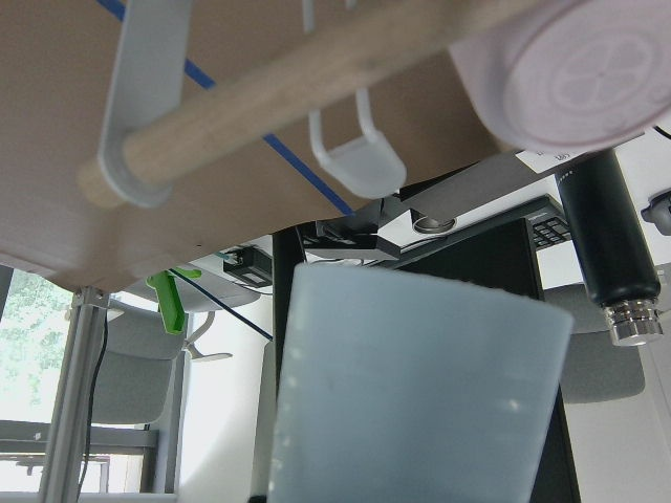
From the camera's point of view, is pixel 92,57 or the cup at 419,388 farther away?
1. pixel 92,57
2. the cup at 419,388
1. pixel 92,57
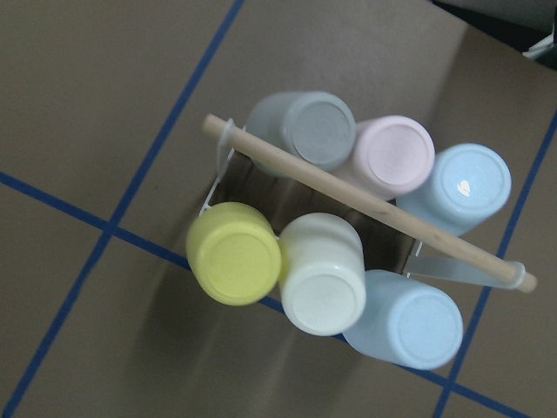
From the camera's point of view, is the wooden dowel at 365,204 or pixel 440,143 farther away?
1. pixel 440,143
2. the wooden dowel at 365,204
1. pixel 440,143
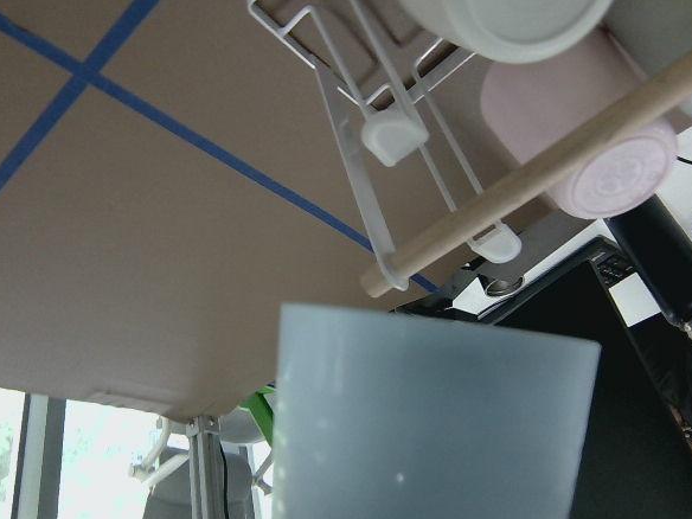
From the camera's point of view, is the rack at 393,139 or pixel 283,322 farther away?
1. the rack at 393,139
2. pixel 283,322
1. the rack at 393,139
